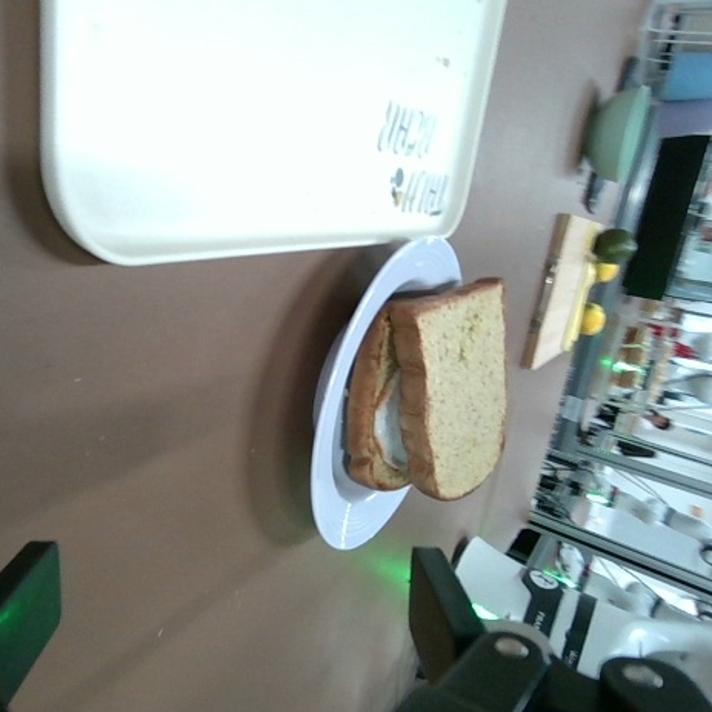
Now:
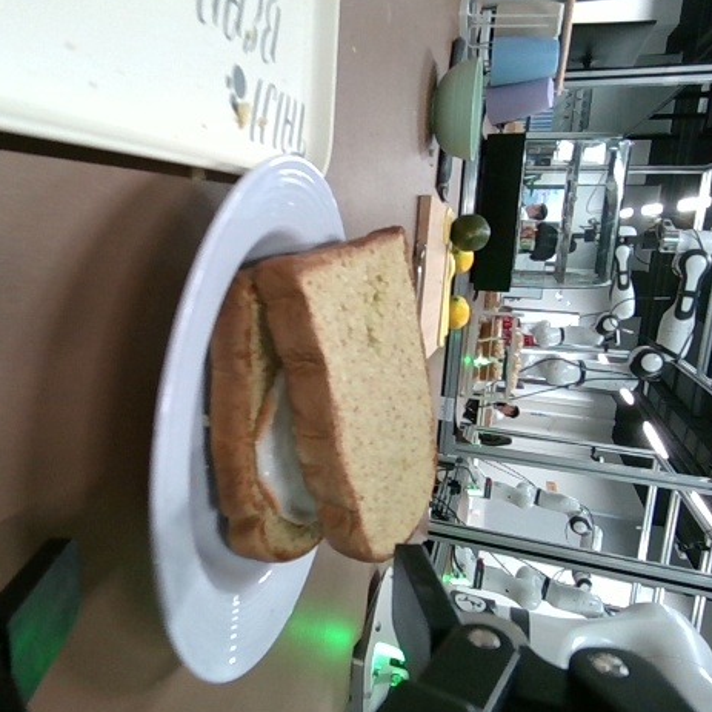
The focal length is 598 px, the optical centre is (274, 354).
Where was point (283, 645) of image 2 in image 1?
[374, 559]
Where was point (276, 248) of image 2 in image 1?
[410, 287]
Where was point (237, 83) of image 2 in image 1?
[398, 179]
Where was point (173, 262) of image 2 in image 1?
[341, 296]
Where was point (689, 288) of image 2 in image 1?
out of view
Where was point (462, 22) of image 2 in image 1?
[640, 38]
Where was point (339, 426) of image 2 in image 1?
[428, 410]
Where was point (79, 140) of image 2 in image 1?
[307, 247]
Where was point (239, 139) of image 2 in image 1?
[394, 215]
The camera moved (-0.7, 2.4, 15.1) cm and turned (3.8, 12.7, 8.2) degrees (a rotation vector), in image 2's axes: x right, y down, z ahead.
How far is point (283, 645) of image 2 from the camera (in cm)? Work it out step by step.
In image 1: (374, 559)
Lens distortion: small
With the camera's turn undone = (374, 559) rotated by (-3.8, -12.7, -8.2) degrees = (273, 593)
Shift in y = 593 - 645 = -52 px
Pixels from centre = 593 - 354 = 239 px
Depth = (focal length * move down - pixels from centre * move ahead) / shift = (598 * 2.4 - 239 * 15.1) / (-52) = (1435.2 - 3608.9) / (-52) = -2173.7 / (-52) = 41.8 cm
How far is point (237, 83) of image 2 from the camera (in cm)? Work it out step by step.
In image 1: (398, 179)
Lens distortion: small
With the camera's turn undone = (398, 179) rotated by (-3.8, -12.7, -8.2) degrees = (241, 218)
Shift in y = 218 - 83 = 135 px
Pixels from centre = 218 - 354 = -136 px
Depth = (focal length * move down - pixels from centre * move ahead) / shift = (598 * 2.4 - (-136) * 15.1) / 135 = (1435.2 - (-2053.6)) / 135 = 3488.8 / 135 = 25.8 cm
